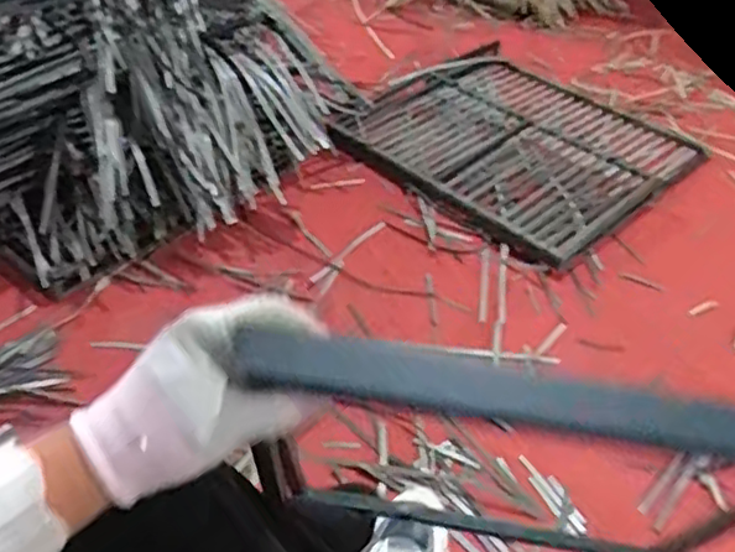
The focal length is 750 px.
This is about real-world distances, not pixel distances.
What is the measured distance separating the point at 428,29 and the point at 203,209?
1.24 meters

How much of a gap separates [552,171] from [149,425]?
1.37 metres

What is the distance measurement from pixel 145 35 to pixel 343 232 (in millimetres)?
510

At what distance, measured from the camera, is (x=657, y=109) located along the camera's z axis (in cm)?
190.4

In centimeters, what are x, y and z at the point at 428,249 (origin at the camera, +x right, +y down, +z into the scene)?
(11.7, -5.1, 142.7)

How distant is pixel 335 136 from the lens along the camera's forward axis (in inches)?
65.20

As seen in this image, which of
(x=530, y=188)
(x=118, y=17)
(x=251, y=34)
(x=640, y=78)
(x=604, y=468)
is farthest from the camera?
(x=640, y=78)

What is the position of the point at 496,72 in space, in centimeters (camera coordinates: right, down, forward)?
(34.7, -54.5, 200.3)

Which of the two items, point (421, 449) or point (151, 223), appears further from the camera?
point (151, 223)

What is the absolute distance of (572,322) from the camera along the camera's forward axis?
1.31m

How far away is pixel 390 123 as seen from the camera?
5.660 feet

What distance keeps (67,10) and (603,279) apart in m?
1.01

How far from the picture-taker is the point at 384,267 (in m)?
1.38

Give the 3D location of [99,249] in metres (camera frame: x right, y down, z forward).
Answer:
(-0.454, -0.045, 1.265)

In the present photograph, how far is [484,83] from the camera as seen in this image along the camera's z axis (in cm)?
194.1

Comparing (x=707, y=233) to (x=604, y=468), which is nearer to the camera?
(x=604, y=468)

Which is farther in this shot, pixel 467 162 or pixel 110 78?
pixel 467 162

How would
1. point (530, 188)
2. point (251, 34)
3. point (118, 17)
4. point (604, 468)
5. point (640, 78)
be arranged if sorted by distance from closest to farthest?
point (604, 468) → point (118, 17) → point (251, 34) → point (530, 188) → point (640, 78)

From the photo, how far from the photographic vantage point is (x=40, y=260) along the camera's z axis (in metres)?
1.23

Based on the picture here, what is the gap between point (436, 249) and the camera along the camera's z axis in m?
1.43

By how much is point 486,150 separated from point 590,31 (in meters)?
0.91

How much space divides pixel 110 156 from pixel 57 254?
18.4 cm

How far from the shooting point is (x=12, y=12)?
1.09 metres
